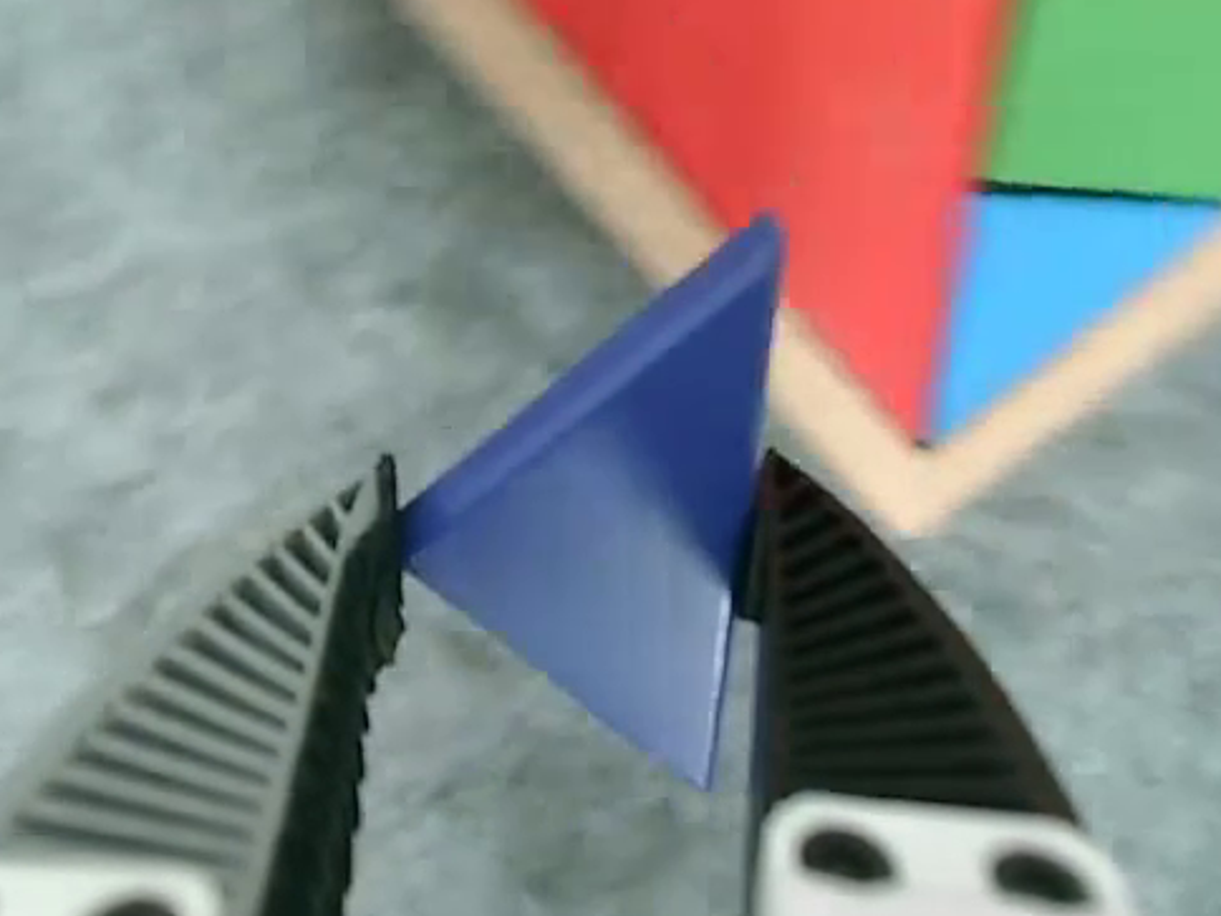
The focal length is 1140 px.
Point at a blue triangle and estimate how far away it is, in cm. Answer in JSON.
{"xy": [1055, 258], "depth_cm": 15.1}
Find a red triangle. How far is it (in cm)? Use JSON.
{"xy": [795, 46], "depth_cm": 14.3}
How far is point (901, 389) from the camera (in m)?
0.157
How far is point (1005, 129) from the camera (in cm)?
14.6
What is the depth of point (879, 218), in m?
0.150
